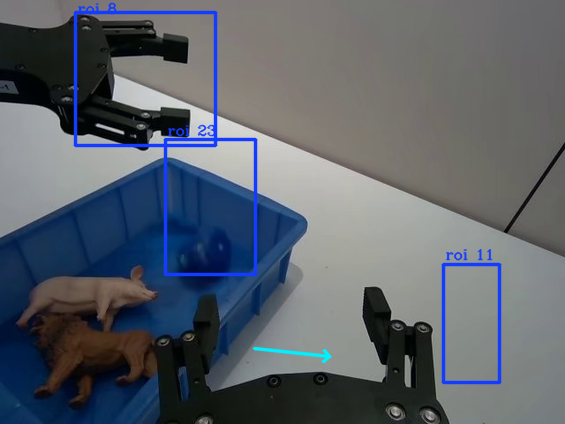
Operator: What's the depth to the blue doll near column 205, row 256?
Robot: 32.4 centimetres.
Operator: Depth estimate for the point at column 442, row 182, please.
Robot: 51.9 centimetres.
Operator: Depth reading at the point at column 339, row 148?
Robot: 57.9 centimetres.
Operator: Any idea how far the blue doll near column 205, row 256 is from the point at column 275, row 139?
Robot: 33.2 centimetres.
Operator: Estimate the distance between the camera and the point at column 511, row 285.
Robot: 39.1 centimetres.
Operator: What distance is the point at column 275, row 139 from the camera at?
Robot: 60.5 centimetres.
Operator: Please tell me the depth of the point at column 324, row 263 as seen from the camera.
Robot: 37.7 centimetres.
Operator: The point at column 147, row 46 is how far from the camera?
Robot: 27.4 centimetres.
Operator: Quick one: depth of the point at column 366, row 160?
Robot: 56.5 centimetres.
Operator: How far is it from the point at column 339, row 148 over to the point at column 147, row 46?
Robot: 36.6 centimetres.
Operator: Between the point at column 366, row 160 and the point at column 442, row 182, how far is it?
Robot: 12.1 centimetres.
